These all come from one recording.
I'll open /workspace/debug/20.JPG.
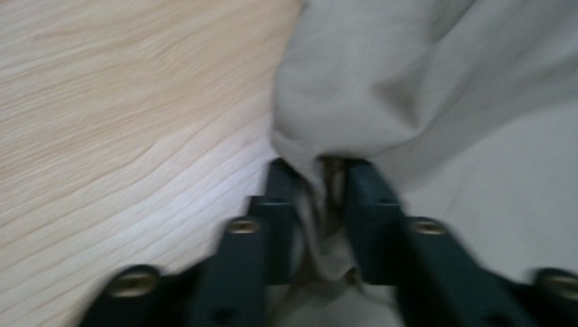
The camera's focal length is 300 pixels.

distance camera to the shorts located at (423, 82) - 13 centimeters
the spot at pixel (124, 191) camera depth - 12 centimeters
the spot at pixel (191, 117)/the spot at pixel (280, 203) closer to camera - The spot at pixel (280, 203)
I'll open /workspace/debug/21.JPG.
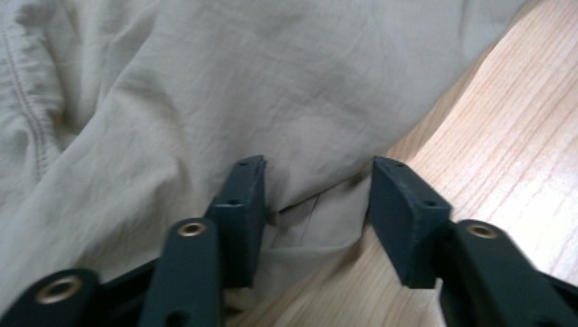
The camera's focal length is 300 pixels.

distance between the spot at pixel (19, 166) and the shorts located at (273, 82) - 11 centimeters
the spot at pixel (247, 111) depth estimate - 10 centimeters
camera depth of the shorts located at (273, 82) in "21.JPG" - 11 centimeters
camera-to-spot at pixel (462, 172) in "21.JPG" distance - 11 centimeters
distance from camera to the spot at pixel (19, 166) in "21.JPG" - 12 centimeters
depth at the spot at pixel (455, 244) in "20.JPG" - 6 centimeters
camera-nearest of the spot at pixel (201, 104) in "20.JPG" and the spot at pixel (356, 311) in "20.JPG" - The spot at pixel (356, 311) in "20.JPG"
